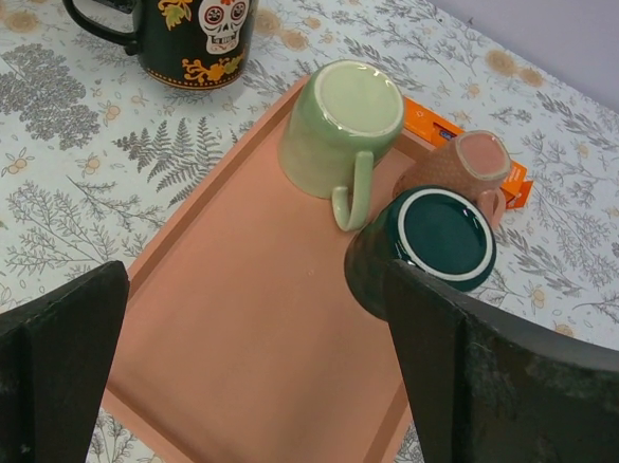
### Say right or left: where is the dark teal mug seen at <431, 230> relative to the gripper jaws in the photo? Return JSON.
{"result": "right"}

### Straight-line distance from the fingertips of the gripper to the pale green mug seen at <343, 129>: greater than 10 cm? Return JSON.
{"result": true}

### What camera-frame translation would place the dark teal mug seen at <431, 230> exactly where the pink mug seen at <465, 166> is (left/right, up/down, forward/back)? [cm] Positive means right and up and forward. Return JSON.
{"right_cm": 3.5, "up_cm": 4.7, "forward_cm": 2.6}

